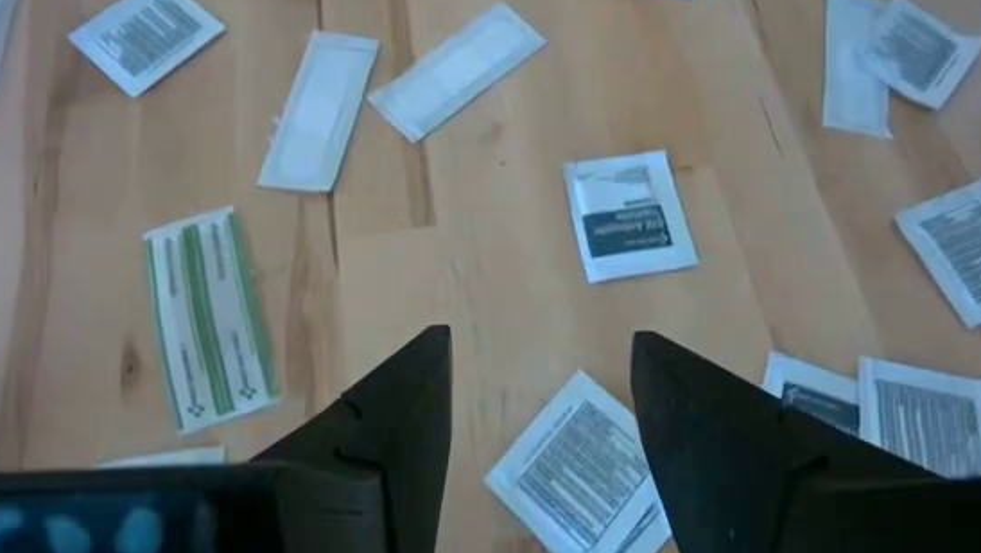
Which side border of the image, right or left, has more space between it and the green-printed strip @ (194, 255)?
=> right
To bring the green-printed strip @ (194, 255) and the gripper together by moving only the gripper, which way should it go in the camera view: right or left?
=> left
